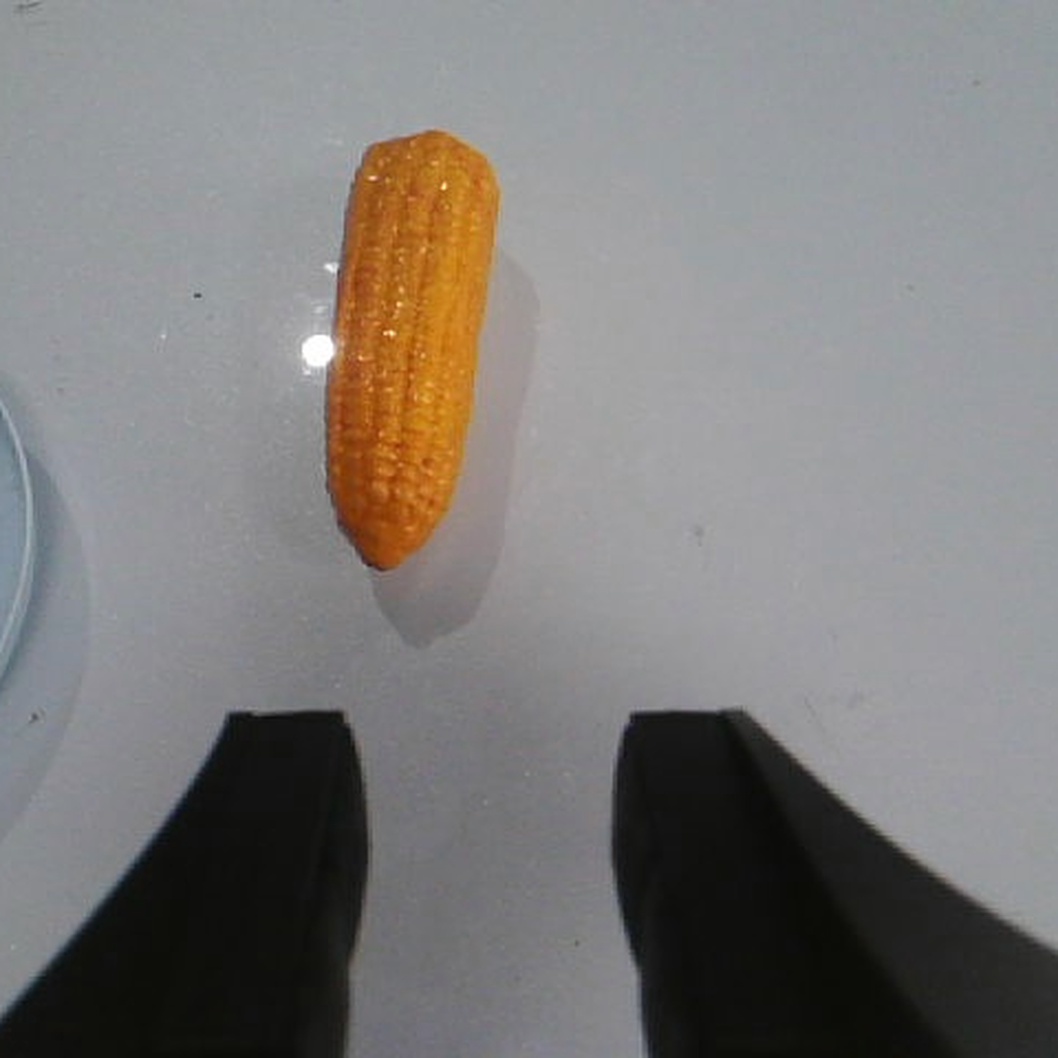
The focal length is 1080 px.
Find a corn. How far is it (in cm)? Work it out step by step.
Position in the image: (422, 208)
Edges: (375, 567), (433, 130)
Span in pixels = sqrt((433 - 375)**2 + (567 - 130)**2) = 441 px
True span ~ 13.5 cm
Depth = focal length * true span / span in pixels = 1080 * 13.5 / 441 = 33.1 cm
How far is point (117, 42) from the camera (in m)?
0.41
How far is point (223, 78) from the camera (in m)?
0.40
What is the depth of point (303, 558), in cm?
32.8
